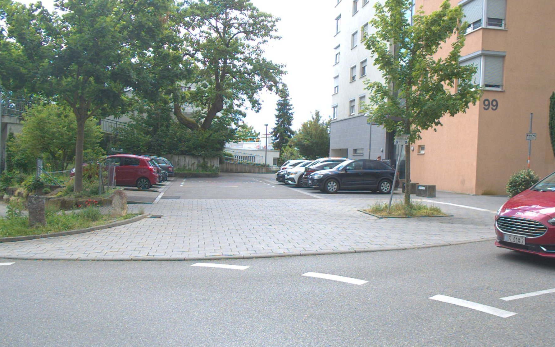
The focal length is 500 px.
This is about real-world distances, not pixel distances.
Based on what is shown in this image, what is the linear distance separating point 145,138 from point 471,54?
26.5 m

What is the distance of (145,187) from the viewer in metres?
22.3

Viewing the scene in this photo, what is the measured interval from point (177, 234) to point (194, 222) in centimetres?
199

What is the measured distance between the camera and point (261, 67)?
41.6 metres

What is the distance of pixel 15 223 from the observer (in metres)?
11.8

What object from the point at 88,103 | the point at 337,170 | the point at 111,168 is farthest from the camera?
the point at 337,170

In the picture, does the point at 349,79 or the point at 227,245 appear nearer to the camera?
the point at 227,245

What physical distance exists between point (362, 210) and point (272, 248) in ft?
20.7

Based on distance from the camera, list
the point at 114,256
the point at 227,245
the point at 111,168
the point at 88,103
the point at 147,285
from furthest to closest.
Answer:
the point at 111,168 → the point at 88,103 → the point at 227,245 → the point at 114,256 → the point at 147,285

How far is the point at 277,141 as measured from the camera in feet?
234

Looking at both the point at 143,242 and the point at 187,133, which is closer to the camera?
the point at 143,242

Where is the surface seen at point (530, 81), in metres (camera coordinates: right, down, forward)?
(12.03, -4.17, 23.54)

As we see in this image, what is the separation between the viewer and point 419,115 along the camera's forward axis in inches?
553

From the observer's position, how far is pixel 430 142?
91.8 feet

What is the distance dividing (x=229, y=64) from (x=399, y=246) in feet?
108

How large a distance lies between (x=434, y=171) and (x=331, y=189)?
24.2 ft

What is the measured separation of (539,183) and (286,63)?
34.9 metres

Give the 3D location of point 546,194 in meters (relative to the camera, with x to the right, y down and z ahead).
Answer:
(4.37, 0.32, 8.08)

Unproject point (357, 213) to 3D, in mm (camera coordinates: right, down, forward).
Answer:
(2321, 1113, 14579)

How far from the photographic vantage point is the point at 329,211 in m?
15.2

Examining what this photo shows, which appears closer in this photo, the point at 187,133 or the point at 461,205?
the point at 461,205

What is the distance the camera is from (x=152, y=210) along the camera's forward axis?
15.7 metres

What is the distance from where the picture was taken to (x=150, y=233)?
38.2ft
